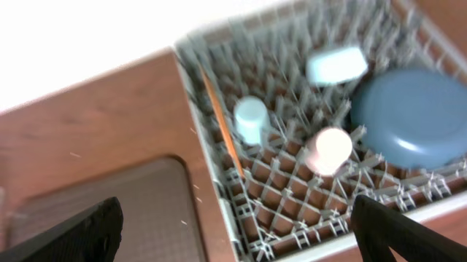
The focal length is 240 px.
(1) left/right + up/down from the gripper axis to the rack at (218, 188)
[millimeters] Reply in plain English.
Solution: To line the gripper up with the rack at (218, 188) in its own frame, it should move 23 millimetres left and 180 millimetres down.
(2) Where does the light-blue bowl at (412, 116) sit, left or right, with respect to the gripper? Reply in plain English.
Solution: With the gripper as reference, the light-blue bowl sits to the right.
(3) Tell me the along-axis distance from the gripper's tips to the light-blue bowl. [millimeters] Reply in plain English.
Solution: Moving straight along its axis, the tool tip reaches the level of the light-blue bowl after 293 millimetres.
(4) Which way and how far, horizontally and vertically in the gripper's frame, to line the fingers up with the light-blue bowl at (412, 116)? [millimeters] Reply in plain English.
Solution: To line the gripper up with the light-blue bowl at (412, 116) in its own frame, it should move 298 millimetres right and 70 millimetres down.
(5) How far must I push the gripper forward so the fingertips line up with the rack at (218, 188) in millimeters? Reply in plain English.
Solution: In the pointing direction, the distance still to close between the jaws and the rack is 244 millimetres.
